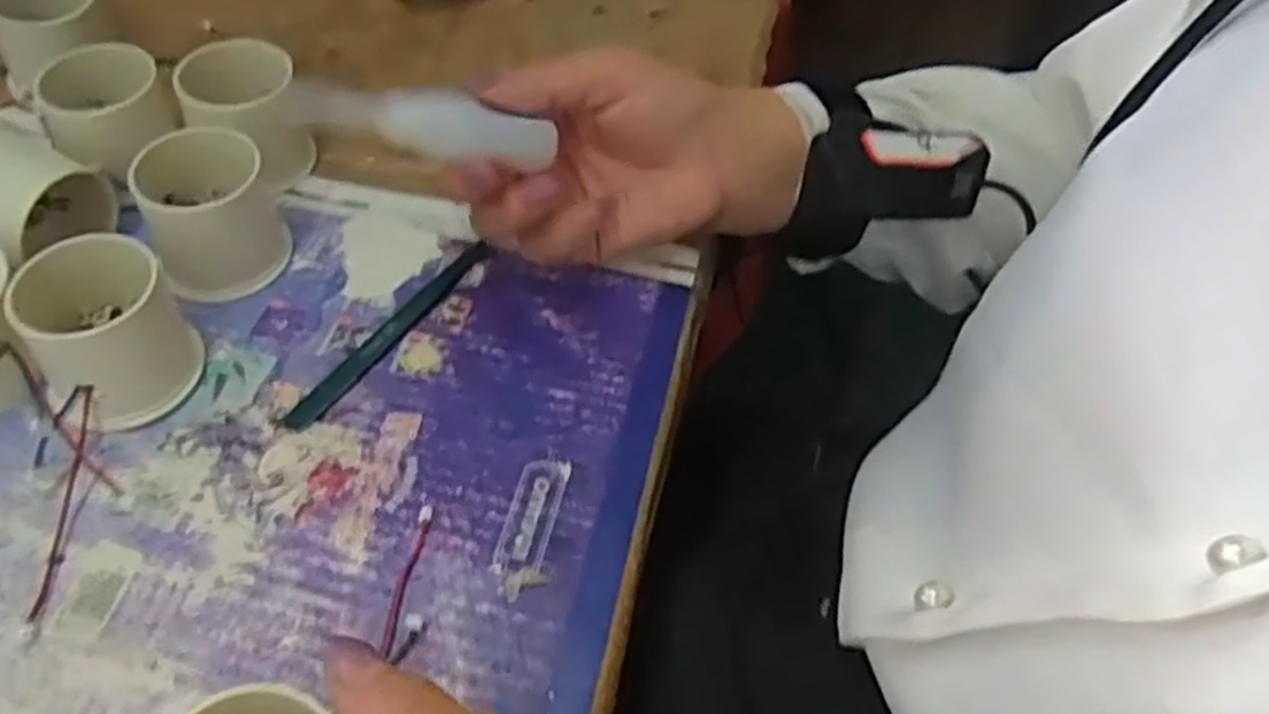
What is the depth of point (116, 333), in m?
0.307
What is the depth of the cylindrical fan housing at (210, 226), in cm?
37.3
